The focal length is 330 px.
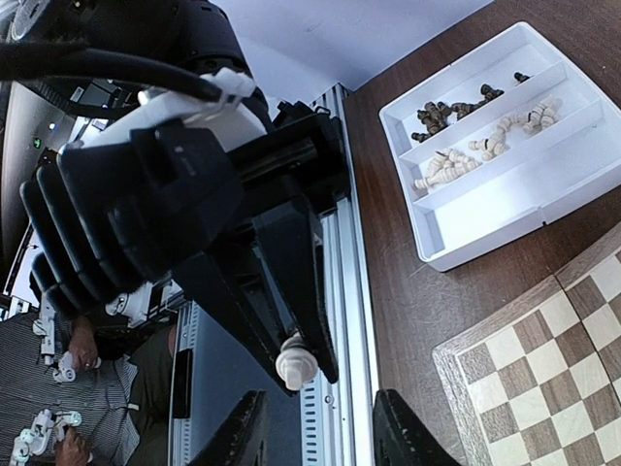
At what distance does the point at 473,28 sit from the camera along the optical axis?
0.455 meters

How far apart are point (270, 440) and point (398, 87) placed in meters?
0.614

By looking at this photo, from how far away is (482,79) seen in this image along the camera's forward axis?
40.4 cm

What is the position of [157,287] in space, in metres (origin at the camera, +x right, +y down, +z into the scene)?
(-0.503, 0.183, 0.959)

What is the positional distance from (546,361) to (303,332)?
0.234 metres

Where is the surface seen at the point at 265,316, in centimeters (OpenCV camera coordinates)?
(-2.3, 4.0, 14.9)

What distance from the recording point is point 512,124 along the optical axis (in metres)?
0.346

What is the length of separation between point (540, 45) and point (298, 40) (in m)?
0.454

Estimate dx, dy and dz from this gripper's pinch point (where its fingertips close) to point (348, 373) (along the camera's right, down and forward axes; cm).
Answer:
(4.0, 12.4, 29.4)

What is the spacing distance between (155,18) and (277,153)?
0.255 ft

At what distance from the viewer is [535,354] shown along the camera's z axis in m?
0.227

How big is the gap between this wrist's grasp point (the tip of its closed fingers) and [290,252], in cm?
5.3

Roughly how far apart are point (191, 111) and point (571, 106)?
1.375ft

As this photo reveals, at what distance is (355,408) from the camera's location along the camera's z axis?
35.6 cm

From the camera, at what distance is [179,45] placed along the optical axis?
0.429 ft

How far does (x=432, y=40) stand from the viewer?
0.522 m

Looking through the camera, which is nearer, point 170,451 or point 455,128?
point 455,128

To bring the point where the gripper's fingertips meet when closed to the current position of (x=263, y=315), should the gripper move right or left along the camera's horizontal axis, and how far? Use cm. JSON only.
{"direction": "left", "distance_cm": 2.6}

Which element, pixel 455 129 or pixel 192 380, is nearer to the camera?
pixel 455 129

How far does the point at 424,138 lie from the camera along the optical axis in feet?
1.418

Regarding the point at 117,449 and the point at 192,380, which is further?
the point at 117,449

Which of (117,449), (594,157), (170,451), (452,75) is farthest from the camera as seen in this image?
(117,449)

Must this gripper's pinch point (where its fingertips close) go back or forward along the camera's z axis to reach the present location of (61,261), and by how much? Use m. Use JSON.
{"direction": "back", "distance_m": 0.052}

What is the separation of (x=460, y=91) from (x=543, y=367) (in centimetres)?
38.3

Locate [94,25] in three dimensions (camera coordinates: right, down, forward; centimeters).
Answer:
(-8.0, -7.4, 8.4)

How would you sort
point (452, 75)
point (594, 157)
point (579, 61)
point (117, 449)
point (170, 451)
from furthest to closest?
point (117, 449), point (170, 451), point (452, 75), point (579, 61), point (594, 157)

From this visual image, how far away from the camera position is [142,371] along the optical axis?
0.829 meters
